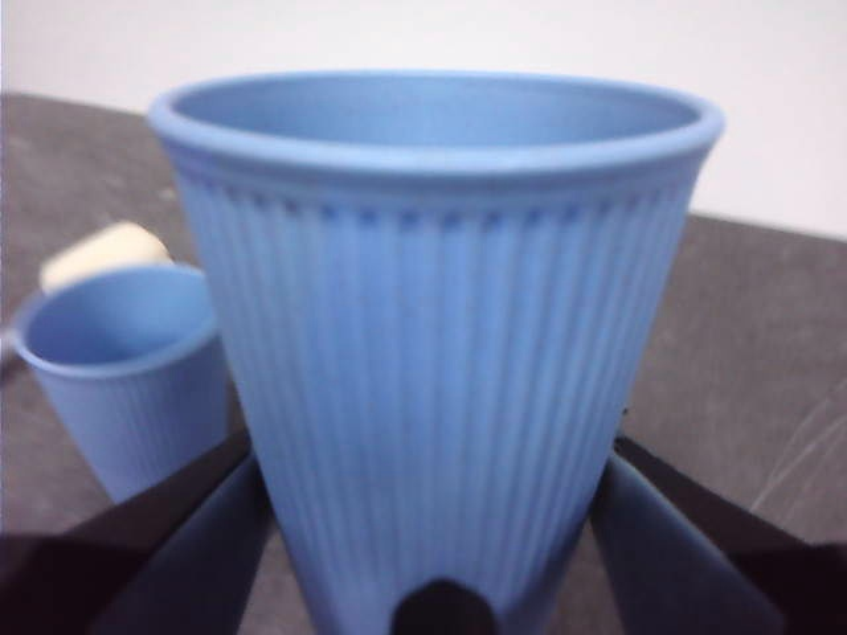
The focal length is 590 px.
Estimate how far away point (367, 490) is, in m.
0.078
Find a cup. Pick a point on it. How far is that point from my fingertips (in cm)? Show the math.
Where the fingertips would meet: at (433, 430), depth: about 13.4 cm
Cup: at (437, 344), depth: about 6.4 cm
Forward = object depth - fingertip depth = 6.4 - 13.4 = -7.0 cm
Right of the fingertips: about 0.0 cm
Down from the fingertips: about -2.3 cm
Straight-line distance = sqrt(forward^2 + right^2 + down^2) = sqrt((-7.0)^2 + 0.0^2 + (-2.3)^2) = 7.4 cm
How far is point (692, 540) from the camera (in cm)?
8.5
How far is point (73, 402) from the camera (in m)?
0.242
